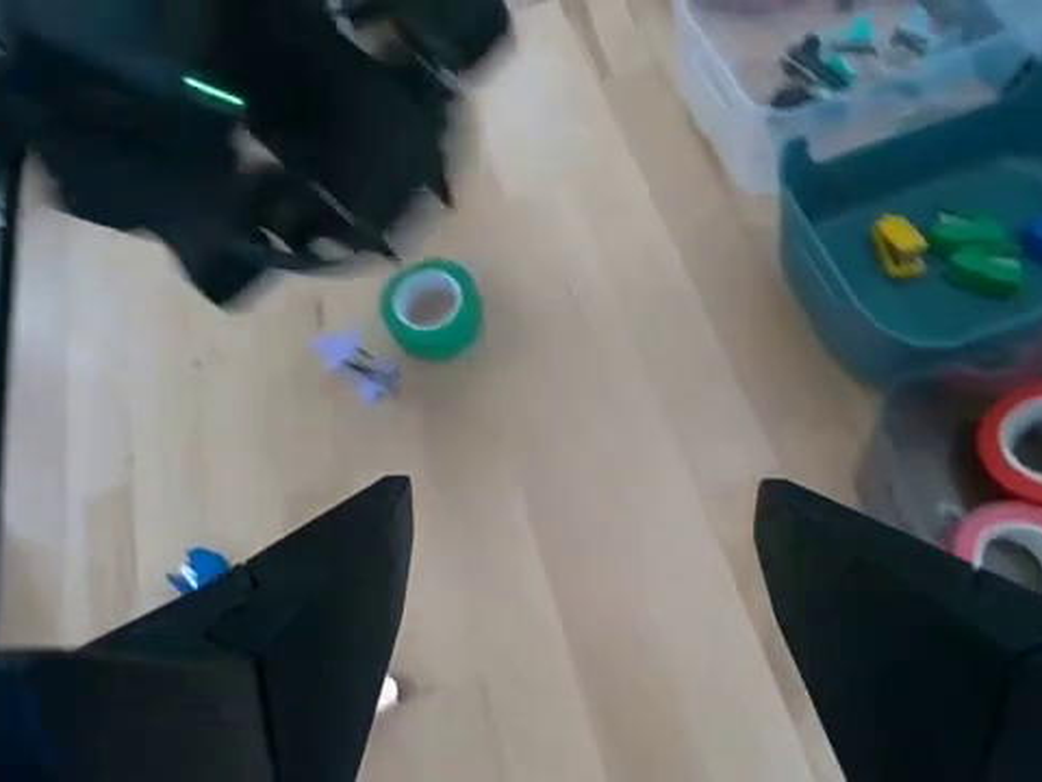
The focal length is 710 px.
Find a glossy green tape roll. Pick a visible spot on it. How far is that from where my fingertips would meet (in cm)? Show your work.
Where the fingertips would meet: at (595, 508), depth ≈ 10.9 cm
Glossy green tape roll: at (433, 305), depth ≈ 45.4 cm
Forward = object depth - fingertip depth = 45.4 - 10.9 = 34.5 cm
Right of the fingertips ≈ -7.1 cm
Down from the fingertips ≈ -7.1 cm
Total distance = √(forward² + right² + down²) = √(34.5² + (-7.1)² + (-7.1)²) = 35.9 cm
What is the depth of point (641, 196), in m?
0.482
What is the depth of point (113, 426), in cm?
47.0
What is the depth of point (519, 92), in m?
0.540
